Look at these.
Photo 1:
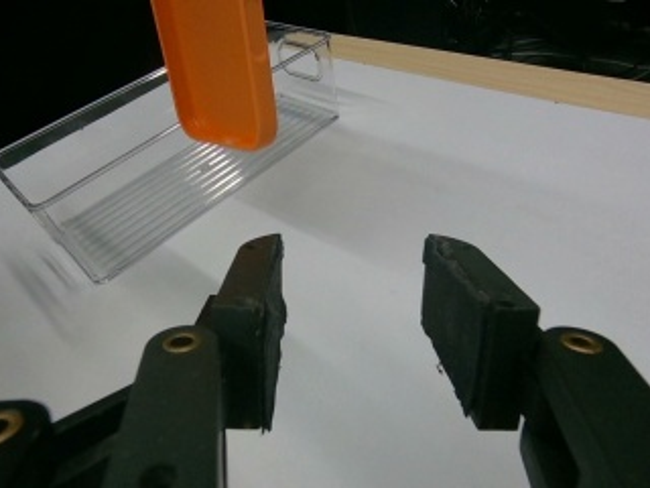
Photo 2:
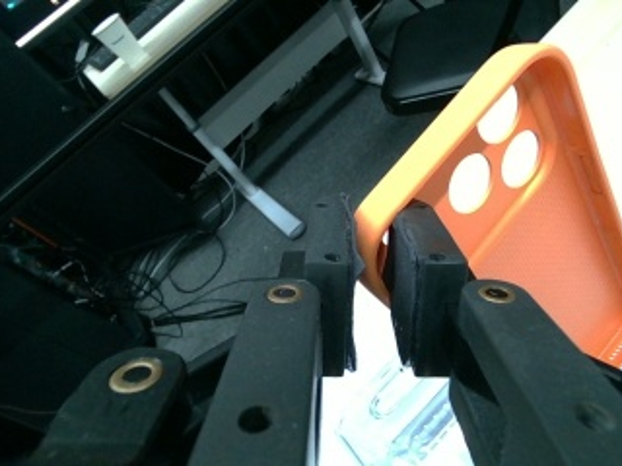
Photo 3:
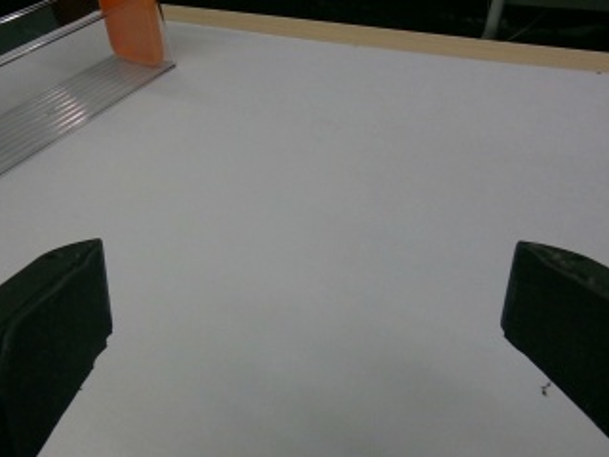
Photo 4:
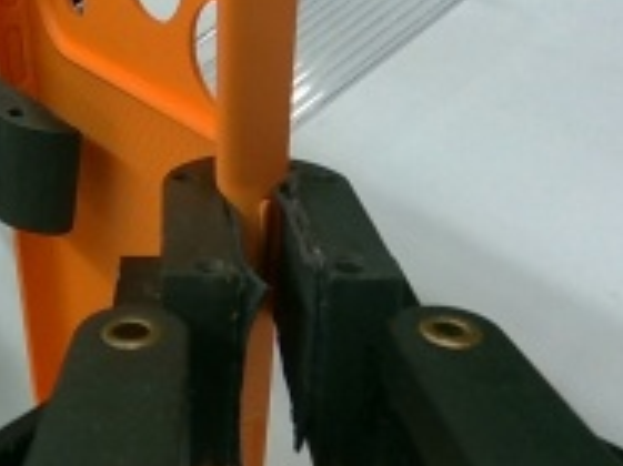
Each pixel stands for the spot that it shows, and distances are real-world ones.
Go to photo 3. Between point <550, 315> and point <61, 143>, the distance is 0.359 metres.
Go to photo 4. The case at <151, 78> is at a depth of 0.118 metres.
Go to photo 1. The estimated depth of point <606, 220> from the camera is 0.269 metres.
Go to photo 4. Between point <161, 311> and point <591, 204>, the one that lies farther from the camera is point <591, 204>.
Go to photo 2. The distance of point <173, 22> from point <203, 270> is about 0.855 metres.
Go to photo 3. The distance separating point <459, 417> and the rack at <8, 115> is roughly 0.435 metres.
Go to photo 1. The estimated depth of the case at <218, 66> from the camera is 0.213 metres.
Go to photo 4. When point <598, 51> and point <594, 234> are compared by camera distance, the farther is point <598, 51>.
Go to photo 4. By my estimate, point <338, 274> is 0.075 metres from the camera.
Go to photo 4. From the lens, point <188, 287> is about 0.073 metres away.
